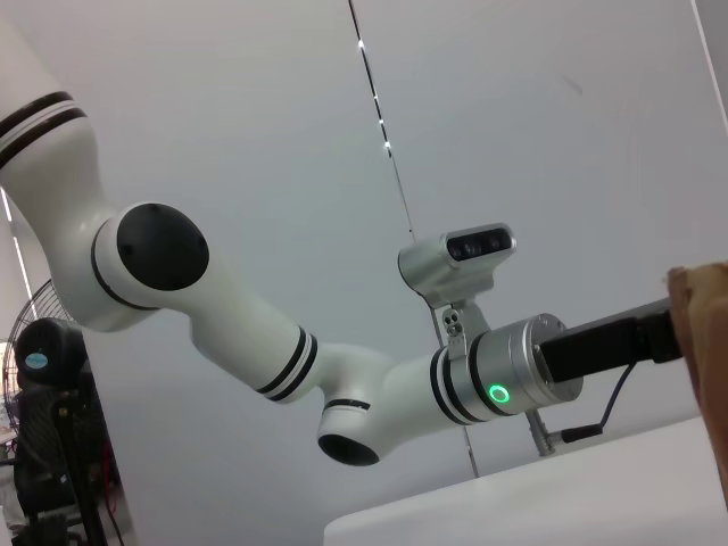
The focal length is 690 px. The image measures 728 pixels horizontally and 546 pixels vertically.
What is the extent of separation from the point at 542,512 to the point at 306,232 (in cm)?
40.2

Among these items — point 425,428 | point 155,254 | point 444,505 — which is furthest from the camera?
point 444,505

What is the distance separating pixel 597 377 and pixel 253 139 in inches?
19.63

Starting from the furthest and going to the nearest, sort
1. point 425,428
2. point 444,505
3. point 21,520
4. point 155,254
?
1. point 21,520
2. point 444,505
3. point 425,428
4. point 155,254

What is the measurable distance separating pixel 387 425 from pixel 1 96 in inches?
14.15

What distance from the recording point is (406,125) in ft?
2.697

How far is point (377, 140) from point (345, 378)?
355 millimetres

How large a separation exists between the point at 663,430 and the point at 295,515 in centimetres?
44.7

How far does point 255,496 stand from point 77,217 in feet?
1.575

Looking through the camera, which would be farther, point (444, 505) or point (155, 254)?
point (444, 505)

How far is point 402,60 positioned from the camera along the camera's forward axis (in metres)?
0.822

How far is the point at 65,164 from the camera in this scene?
1.498 feet

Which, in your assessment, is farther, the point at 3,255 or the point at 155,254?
the point at 3,255

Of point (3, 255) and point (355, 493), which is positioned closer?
point (355, 493)

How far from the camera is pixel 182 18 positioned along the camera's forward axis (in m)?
0.825

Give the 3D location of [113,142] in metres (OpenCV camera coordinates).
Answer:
(-0.307, -0.157, 0.826)

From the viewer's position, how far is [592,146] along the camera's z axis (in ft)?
2.692

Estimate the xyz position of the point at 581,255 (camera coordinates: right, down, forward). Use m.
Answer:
(0.250, -0.023, 0.822)

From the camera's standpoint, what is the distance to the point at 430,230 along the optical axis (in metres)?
0.822

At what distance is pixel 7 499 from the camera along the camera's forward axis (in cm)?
220.4

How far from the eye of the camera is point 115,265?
0.461m

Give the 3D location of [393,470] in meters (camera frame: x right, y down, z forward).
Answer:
(0.026, 0.236, 0.834)

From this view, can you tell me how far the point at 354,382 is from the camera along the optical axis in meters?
0.567
